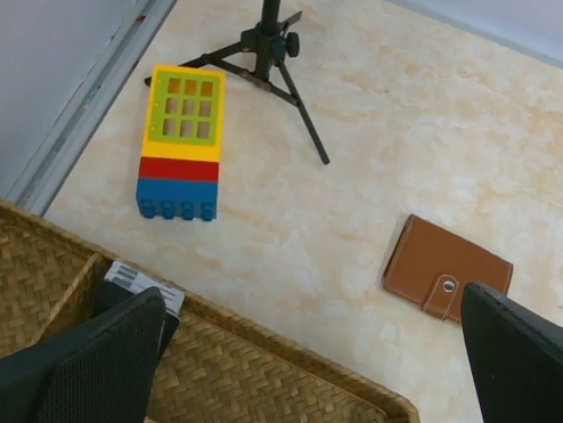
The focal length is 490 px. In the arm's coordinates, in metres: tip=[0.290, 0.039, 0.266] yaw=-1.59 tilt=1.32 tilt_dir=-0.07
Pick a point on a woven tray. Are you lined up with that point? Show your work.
Woven tray: pixel (280, 396)
Spot straight below the gripper: (253, 399)
Gap right in the image ≈ 0.021 m
Gap up in the image ≈ 0.003 m
Image right, in the arm's axes = (cos(yaw), sin(yaw)) = (cos(-1.59), sin(-1.59)) = (-0.019, -1.000)
Image up, in the arm's axes = (-sin(yaw), cos(yaw)) = (1.000, -0.019)
Move = gap right × image right + gap up × image up = 0.021 × (-0.019, -1.000) + 0.003 × (1.000, -0.019) = (0.003, -0.021) m
Goal = tip + move = (0.290, 0.039) + (0.003, -0.021) = (0.293, 0.018) m
Distance to move = √(0.003² + (-0.021)²) = 0.021 m
Lined up (within 0.02 m)? 0.021 ≥ 0.02, so no
